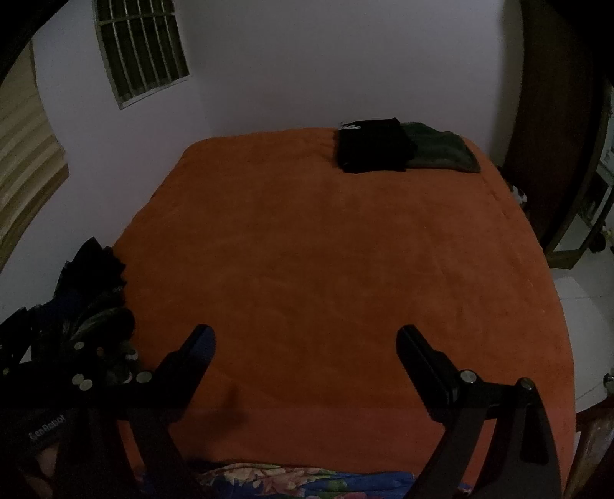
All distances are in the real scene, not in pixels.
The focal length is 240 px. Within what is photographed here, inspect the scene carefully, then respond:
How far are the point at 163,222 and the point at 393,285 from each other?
2.063 feet

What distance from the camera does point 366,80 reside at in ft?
2.74

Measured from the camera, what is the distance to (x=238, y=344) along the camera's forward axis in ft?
1.23

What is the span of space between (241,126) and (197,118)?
25.3 cm

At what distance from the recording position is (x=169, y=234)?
566 mm

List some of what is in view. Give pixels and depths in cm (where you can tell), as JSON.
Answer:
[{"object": "orange blanket", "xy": [326, 250], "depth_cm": 49.7}, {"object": "floral cloth", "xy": [299, 480]}, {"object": "folded black garment", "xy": [372, 148], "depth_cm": 71.6}]

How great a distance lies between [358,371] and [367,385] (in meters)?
0.03

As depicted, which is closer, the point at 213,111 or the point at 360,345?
the point at 360,345

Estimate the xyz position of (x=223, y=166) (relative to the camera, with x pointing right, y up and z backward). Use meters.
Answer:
(-0.300, 0.341, -0.786)

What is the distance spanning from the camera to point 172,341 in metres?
0.37

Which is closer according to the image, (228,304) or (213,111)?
(228,304)

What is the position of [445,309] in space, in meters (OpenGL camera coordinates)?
(0.263, -0.095, -0.385)

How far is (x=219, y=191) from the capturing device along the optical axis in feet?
2.22

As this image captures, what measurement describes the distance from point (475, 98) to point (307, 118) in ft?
2.89

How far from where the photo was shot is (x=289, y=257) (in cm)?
48.9

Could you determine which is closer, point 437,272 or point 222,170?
point 437,272

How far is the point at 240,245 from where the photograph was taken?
52.2 cm

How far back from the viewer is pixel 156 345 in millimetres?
362
